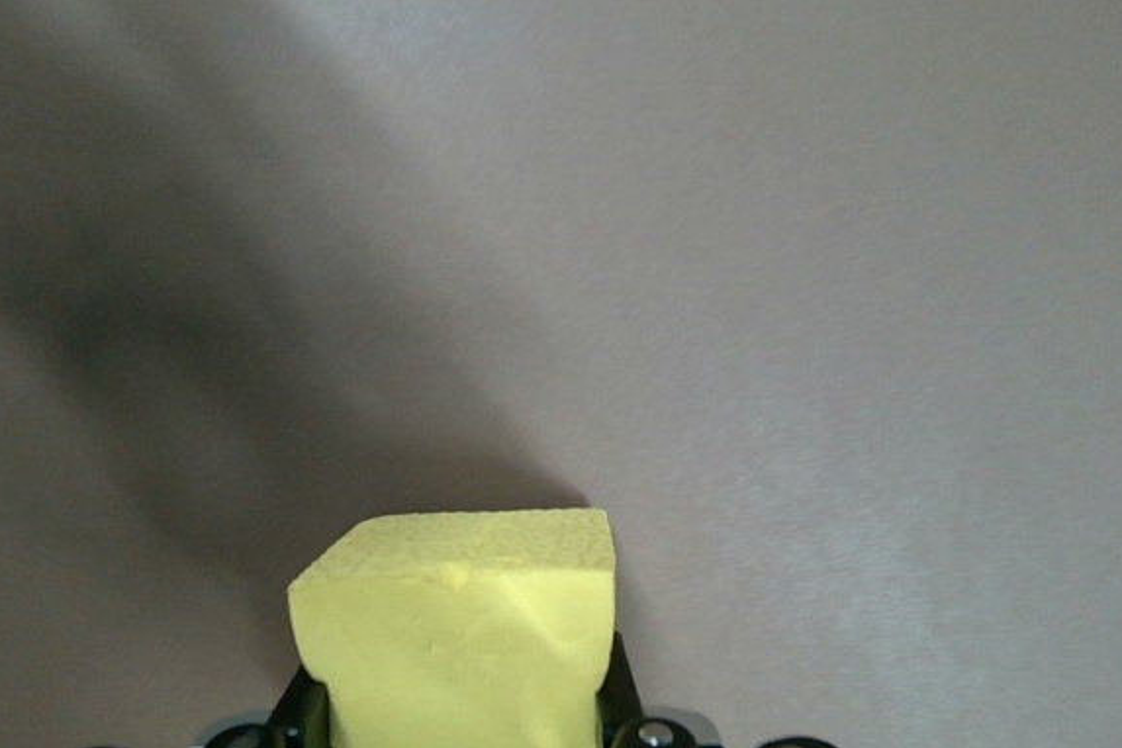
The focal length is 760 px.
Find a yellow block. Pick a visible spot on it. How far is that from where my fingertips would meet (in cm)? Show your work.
Where the fingertips would meet: at (469, 668), depth ~ 16.4 cm
Yellow block: at (451, 629), depth ~ 13.1 cm
Forward = object depth - fingertip depth = 13.1 - 16.4 = -3.3 cm
Right of the fingertips ~ -0.1 cm
Down from the fingertips ~ -1.9 cm
Straight-line distance = sqrt(forward**2 + right**2 + down**2) = sqrt((-3.3)**2 + (-0.1)**2 + (-1.9)**2) = 3.8 cm
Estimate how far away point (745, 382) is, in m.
0.193
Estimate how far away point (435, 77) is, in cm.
19.6
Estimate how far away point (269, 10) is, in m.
0.198
